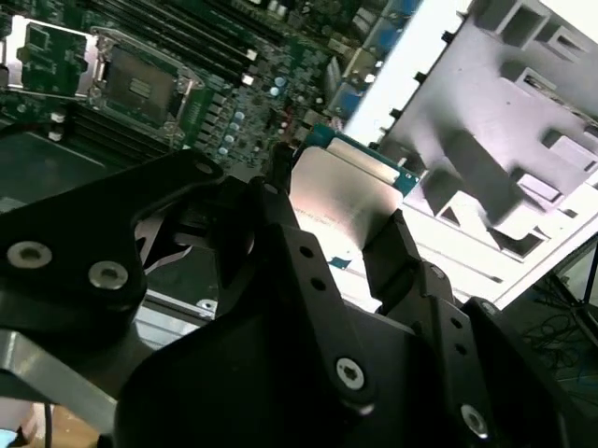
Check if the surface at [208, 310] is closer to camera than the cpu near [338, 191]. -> no
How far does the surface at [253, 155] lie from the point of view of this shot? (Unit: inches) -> 14.6 inches
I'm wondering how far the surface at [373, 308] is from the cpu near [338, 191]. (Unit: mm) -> 411 millimetres
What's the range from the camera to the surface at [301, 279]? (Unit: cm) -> 7.9 centimetres
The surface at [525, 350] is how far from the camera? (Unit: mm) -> 97 millimetres
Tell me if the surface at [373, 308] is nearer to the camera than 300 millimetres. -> no
